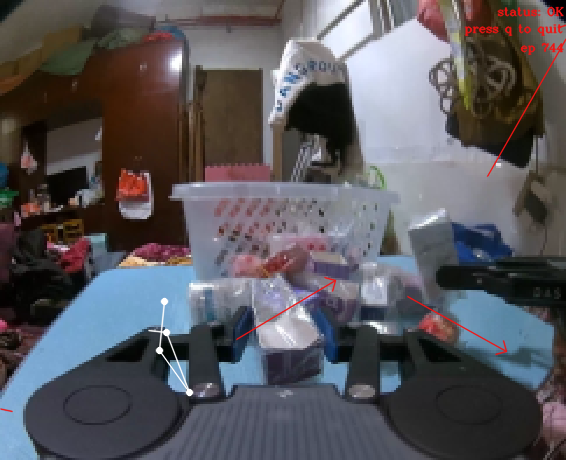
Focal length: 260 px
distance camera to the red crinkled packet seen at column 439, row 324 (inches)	7
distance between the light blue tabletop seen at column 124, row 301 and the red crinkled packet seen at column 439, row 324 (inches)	13
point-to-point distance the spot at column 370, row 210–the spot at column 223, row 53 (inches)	126
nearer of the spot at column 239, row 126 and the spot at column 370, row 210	spot at column 370, row 210
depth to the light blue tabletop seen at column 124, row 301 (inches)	11
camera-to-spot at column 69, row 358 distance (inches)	6
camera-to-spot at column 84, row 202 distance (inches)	80
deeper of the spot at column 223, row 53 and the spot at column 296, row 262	spot at column 223, row 53
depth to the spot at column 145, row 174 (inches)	82
